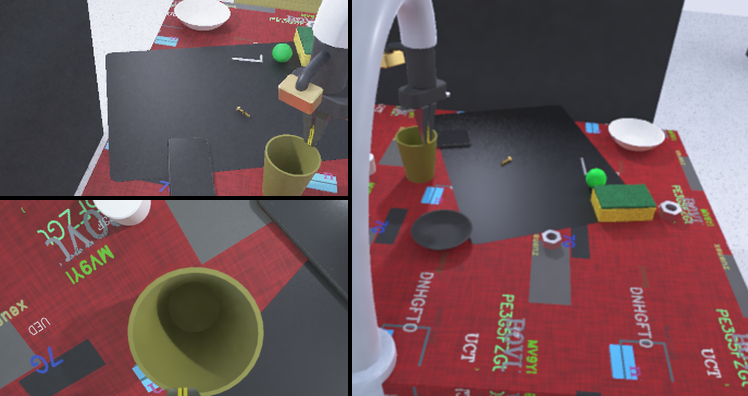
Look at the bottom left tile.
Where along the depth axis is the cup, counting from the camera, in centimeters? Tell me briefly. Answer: Looks like 23.0cm.
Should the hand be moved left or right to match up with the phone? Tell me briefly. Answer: Going by the photo, right.
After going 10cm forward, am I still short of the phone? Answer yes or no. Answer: No.
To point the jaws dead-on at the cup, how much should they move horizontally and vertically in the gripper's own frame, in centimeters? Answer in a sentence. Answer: It needs 1.5cm right and 1.7cm up.
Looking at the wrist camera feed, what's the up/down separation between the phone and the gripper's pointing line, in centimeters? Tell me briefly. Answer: Looks like 10.1cm up.
